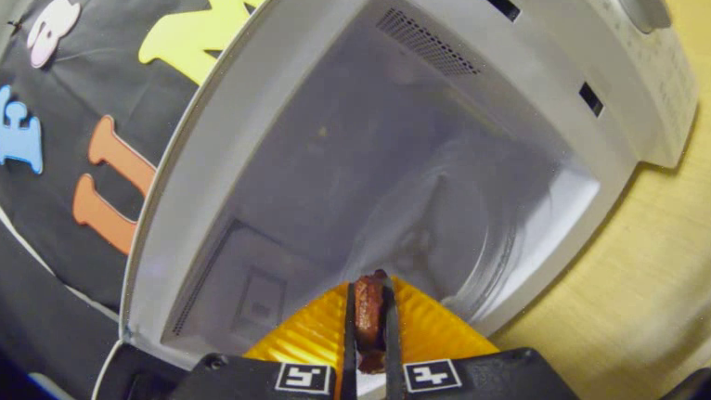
true distance the spot at pixel (148, 274) to the spot at pixel (164, 294) (metres):
0.016
the spot at pixel (595, 141) depth (from camera) (metres):
0.130
the spot at pixel (555, 335) observed depth (metres):
0.156
camera-nearest of the spot at pixel (482, 312) and the spot at pixel (148, 274):
spot at pixel (148, 274)
est. distance the spot at pixel (553, 324) to the spot at pixel (595, 141) (metres):
0.146
the spot at pixel (164, 294) range from camera (metres):
0.122
depth at the spot at pixel (553, 324) (metres):
0.163
